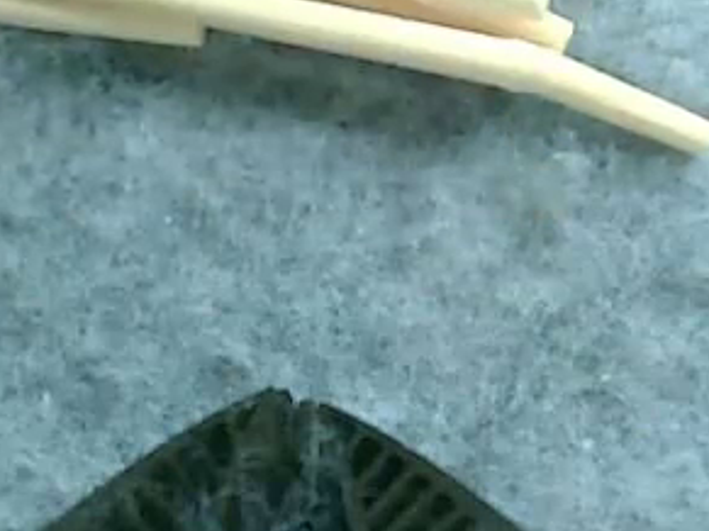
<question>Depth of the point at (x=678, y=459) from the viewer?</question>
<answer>about 13.7 cm</answer>
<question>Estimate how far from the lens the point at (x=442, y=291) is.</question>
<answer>about 14.0 cm</answer>
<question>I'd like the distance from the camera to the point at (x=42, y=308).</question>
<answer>about 14.1 cm</answer>
